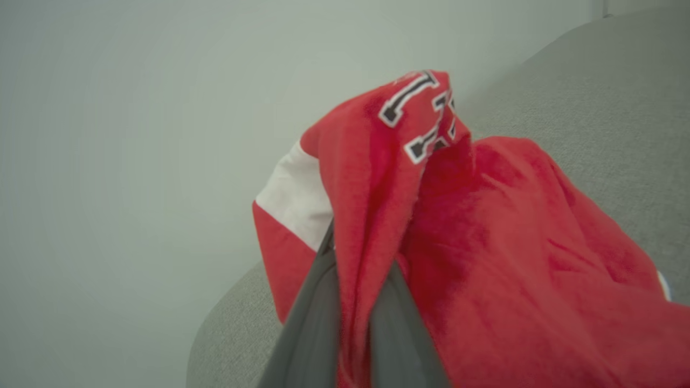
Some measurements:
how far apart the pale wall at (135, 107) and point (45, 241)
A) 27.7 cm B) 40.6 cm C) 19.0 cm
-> C
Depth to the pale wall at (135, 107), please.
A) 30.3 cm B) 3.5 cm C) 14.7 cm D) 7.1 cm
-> A
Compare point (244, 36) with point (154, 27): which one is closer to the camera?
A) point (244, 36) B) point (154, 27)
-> B
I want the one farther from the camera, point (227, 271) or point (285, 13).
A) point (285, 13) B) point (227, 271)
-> B
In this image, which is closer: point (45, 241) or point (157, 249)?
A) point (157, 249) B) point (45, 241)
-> B
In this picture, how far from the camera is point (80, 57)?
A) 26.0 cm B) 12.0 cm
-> A
